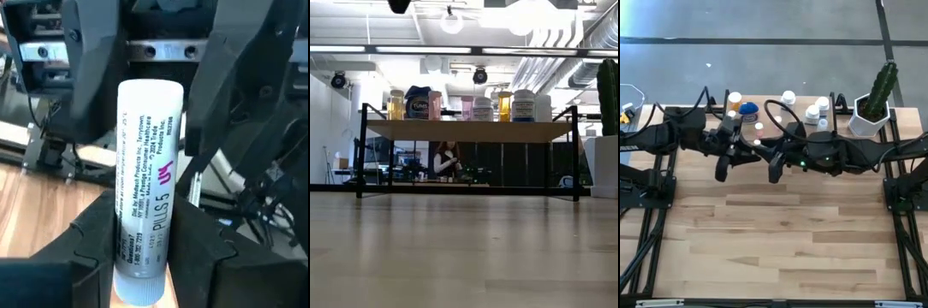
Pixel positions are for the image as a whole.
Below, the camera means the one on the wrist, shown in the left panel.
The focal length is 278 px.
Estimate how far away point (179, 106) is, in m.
0.074
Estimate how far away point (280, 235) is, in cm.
235.3
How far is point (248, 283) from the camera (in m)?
0.050
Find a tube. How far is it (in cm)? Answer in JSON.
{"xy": [144, 205], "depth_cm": 8.1}
